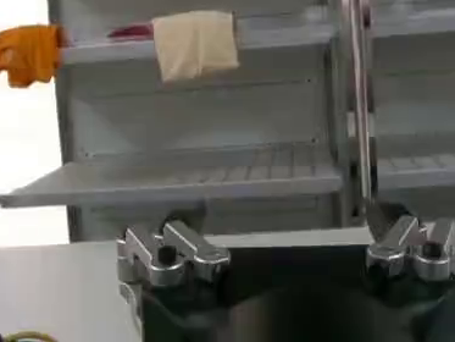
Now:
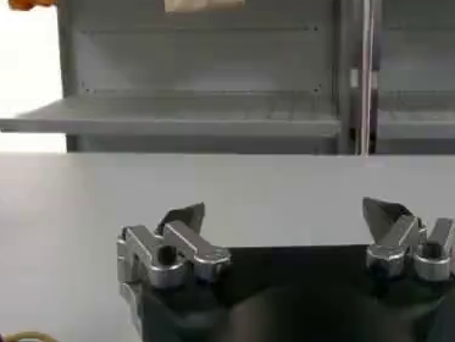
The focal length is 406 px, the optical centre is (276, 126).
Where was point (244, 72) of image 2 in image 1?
[241, 127]
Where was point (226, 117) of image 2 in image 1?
[227, 178]
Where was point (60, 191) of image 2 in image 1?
[70, 294]
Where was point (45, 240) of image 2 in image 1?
out of view
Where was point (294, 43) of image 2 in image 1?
[289, 96]
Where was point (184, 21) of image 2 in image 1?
[180, 82]
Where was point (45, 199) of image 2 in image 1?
[56, 306]
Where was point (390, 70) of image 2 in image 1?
[386, 115]
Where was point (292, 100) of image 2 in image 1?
[291, 154]
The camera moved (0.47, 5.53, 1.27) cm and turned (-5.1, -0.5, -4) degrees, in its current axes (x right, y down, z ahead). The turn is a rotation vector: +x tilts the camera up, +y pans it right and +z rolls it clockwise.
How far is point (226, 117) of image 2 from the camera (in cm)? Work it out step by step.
Match in image 1: (227, 178)
Lens distortion: small
With the camera's turn undone = (227, 178) rotated by (5.1, 0.5, 4) degrees = (229, 138)
Parallax in y = 138 - 117 = 21 px
Pixels from centre = 138 - 126 = 12 px
Depth = (focal length · move down - pixels from centre · move ahead) / parallax = (406 · 5.53 - 12 · 1.27) / 21 = (2245.18 - 15.24) / 21 = 2229.94 / 21 = 106.2 cm
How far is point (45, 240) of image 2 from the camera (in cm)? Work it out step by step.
Match in image 1: out of view, so can't triangulate
Estimated depth ≈ 32.9 cm
